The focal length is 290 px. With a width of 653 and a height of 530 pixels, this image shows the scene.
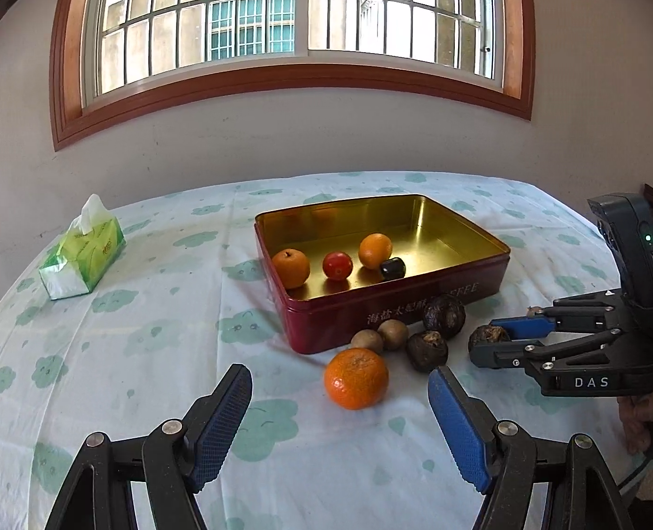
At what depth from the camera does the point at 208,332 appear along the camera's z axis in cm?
23.6

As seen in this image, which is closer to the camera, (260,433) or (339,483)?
(339,483)

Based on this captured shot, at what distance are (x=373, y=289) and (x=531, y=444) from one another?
6.19 inches

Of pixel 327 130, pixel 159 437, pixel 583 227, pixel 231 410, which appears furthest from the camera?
pixel 327 130

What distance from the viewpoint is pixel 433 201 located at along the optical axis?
37.1 cm

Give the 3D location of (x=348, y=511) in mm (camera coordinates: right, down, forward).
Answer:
(10, 133, 114)

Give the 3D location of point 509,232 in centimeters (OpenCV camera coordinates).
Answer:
(30.4, -6.1, 41.2)

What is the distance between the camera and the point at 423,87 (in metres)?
0.674

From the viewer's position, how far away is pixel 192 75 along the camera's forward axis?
626mm

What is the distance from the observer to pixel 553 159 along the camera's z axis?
83.3 centimetres

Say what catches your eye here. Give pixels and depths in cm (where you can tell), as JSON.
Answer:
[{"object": "green tissue pack", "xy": [84, 260]}, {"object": "red tin", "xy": [328, 321], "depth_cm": 20.6}]

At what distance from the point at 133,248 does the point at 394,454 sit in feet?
1.467

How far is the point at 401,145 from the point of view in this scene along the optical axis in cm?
76.4

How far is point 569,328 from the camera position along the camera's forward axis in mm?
164

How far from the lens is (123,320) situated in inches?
9.70

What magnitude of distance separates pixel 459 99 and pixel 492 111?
14.4cm

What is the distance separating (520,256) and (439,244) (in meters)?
0.128
